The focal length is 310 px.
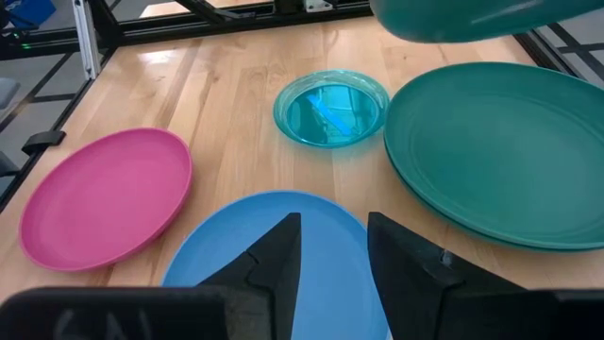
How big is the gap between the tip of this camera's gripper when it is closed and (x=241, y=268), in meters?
0.050

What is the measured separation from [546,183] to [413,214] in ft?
0.444

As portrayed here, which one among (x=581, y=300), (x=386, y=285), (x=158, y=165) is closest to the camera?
(x=581, y=300)

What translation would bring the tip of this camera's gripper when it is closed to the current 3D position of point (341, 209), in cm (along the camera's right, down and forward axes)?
(2.5, 1.7, 18.5)

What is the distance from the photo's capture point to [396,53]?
1.603 feet

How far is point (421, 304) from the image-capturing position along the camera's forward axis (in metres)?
0.068

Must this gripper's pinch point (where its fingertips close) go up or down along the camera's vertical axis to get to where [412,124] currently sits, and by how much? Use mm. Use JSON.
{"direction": "up", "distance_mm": 75}

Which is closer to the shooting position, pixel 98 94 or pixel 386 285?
pixel 386 285

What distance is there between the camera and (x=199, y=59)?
55.3 cm

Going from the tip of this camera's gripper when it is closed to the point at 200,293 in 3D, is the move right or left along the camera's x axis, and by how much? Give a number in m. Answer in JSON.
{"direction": "left", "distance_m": 0.022}

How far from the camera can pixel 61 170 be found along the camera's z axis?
379mm

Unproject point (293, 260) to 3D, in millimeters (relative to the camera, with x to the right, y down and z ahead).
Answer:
(-3, 23, 80)

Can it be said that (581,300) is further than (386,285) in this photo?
No

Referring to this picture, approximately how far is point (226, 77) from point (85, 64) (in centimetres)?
28.1

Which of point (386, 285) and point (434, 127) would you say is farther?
point (434, 127)

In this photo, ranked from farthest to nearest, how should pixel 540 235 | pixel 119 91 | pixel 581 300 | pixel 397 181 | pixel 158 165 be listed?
pixel 119 91 → pixel 158 165 → pixel 397 181 → pixel 540 235 → pixel 581 300

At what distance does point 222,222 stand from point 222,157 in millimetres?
113

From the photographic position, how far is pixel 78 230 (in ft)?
1.116

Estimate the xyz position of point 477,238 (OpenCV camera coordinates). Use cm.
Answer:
(16.2, 6.2, 28.7)

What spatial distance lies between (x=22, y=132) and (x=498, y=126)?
270.2cm

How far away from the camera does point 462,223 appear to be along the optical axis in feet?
0.848

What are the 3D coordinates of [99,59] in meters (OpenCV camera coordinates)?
(-0.387, -0.212, 0.575)

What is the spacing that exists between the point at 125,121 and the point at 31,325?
50.3cm

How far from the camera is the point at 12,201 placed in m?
0.392

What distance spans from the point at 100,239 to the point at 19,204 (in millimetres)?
156

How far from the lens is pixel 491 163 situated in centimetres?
32.8

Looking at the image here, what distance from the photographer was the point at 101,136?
0.453 m
